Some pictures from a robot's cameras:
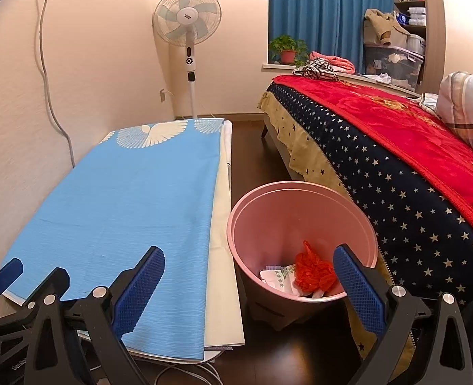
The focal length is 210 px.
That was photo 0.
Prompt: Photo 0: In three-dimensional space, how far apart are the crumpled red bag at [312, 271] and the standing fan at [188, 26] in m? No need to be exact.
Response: About 1.46 meters apart.

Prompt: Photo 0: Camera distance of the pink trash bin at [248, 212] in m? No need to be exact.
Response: Around 0.38 meters.

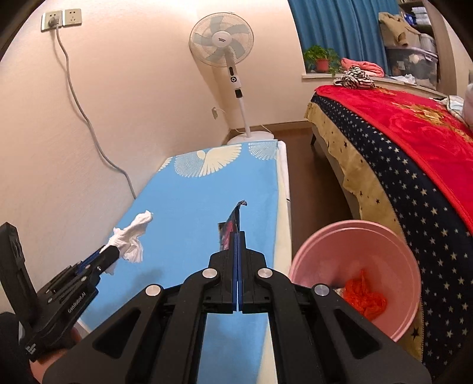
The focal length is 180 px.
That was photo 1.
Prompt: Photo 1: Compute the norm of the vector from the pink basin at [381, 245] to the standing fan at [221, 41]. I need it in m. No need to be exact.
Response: Best guess: 1.32 meters.

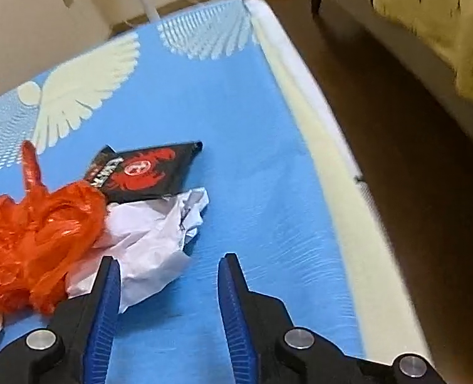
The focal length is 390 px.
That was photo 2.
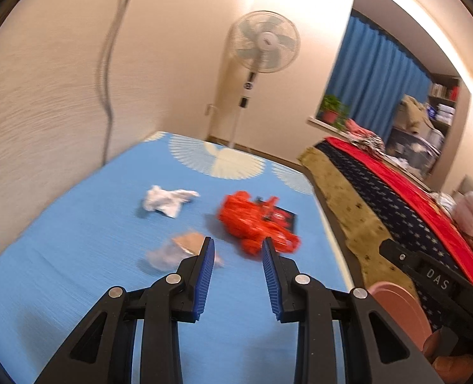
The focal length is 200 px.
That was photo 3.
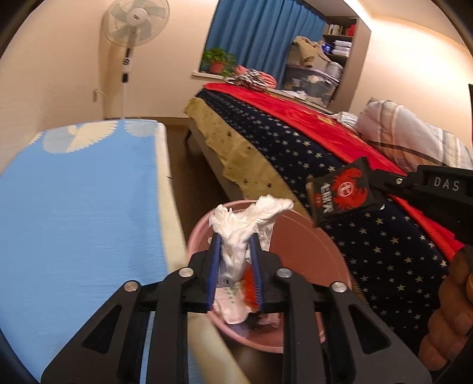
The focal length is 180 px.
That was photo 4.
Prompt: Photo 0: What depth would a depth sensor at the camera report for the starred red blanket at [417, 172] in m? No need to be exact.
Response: The depth is 0.21 meters.

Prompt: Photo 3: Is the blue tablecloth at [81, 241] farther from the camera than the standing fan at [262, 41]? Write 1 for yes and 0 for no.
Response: 0

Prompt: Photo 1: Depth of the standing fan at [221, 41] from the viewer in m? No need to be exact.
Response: Its depth is about 0.88 meters.

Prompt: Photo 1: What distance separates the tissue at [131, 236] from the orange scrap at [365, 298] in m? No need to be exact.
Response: About 0.47 meters.

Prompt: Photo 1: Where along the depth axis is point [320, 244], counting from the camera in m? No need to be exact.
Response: Looks like 0.31 meters.

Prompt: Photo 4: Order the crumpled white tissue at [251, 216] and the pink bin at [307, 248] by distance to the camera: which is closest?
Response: Should be the crumpled white tissue.

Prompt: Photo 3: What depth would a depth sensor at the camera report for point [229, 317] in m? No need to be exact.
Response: Around 0.17 meters.

